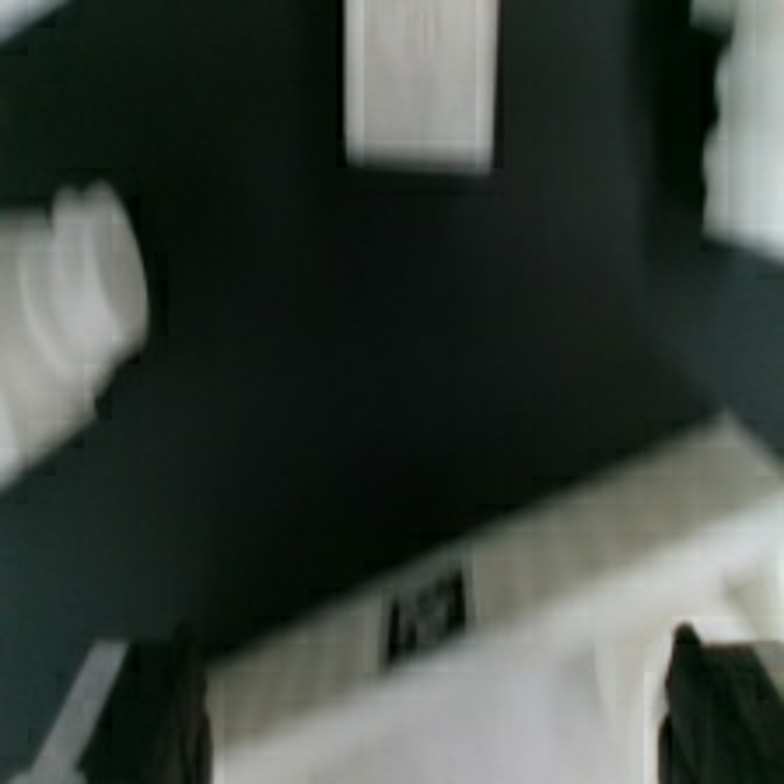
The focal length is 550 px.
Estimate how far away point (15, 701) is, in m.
0.17
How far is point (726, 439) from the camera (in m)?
0.14
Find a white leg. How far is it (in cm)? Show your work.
Pixel: (428, 78)
Edges: (344, 87), (495, 87)
Apparent span = 495 − 344 = 151 px
Real span ≈ 3.0 cm
Distance = focal length × real span ÷ apparent span = 550 × 3.0 ÷ 151 = 10.9 cm
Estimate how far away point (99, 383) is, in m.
0.15
